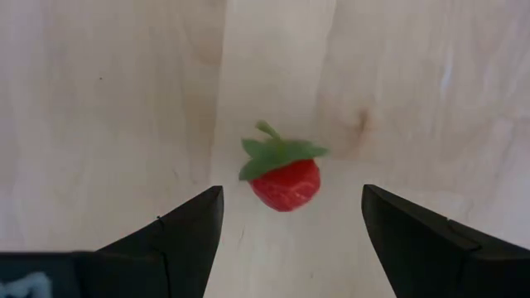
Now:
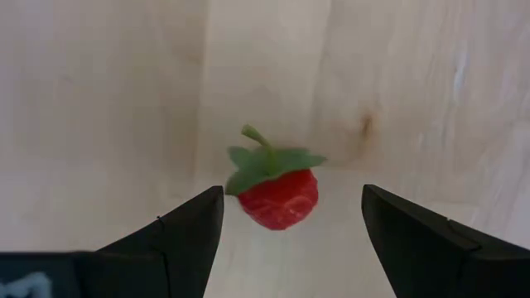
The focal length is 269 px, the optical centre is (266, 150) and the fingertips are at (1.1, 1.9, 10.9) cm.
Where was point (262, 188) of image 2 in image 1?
[272, 174]
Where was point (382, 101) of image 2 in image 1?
[377, 99]
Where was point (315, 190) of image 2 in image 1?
[318, 177]
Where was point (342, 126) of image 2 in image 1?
[342, 121]
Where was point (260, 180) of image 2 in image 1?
[270, 167]
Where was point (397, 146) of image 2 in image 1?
[390, 141]
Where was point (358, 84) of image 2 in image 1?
[356, 83]
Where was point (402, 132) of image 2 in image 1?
[394, 128]
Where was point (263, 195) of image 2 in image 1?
[272, 181]
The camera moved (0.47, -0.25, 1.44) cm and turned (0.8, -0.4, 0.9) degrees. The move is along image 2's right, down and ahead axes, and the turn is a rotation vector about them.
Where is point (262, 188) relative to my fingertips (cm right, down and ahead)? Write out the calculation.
In image 1: (272, 174)
Lens distortion: small
With the camera's turn undone = (272, 174) rotated by (-0.8, 0.4, -0.9) degrees = (274, 178)
Disparity in x = 274 - 262 = 12 px
Pixels from centre = 274 - 266 = 8 px
Depth = (focal length * move right - pixels from centre * move ahead) / disparity = (269 * 0.47 - 8 * 1.44) / 12 = (126.43 - 11.52) / 12 = 114.91 / 12 = 9.6 cm
Right of the camera = (x - centre x) * depth / focal length = (262 - 266) * 9.6 / 269 = -0.1 cm
Down from the camera = (y - centre y) * depth / focal length = (188 - 150) * 9.6 / 269 = 1.4 cm
Offset = (right, down, depth) - fingertips = (-0.1, 1.4, 9.6) - (1.1, 1.9, 10.9) = (-1.2, -0.5, -1.3) cm
Between the fingers? yes
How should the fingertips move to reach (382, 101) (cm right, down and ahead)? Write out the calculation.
In image 1: (377, 99)
Lens distortion: small
With the camera's turn undone = (377, 99) rotated by (-0.8, 0.4, -0.9) degrees = (378, 101)
Disparity in x = 378 - 382 = -4 px, too small to triangulate
Estimated depth: about 11.4 cm
Right of the camera = (x - centre x) * depth / focal length = (382 - 266) * 11.4 / 269 = 4.9 cm
Down from the camera = (y - centre y) * depth / focal length = (101 - 150) * 11.4 / 269 = -2.1 cm
Offset = (right, down, depth) - fingertips = (4.9, -2.1, 11.4) - (1.1, 1.9, 10.9) = (3.8, -4.0, 0.5) cm
Between the fingers? no
